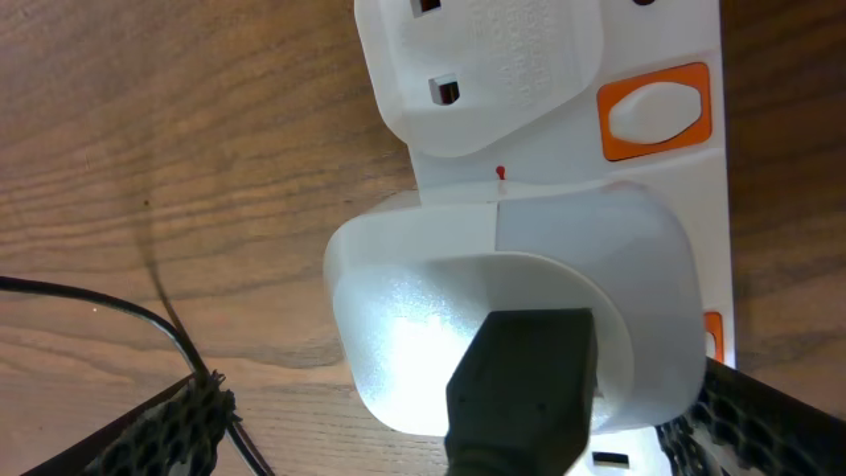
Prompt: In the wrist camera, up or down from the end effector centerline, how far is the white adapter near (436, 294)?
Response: Up by 31 millimetres

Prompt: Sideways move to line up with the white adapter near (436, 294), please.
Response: Right by 3 millimetres

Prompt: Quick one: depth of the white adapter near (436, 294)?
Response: 74 millimetres

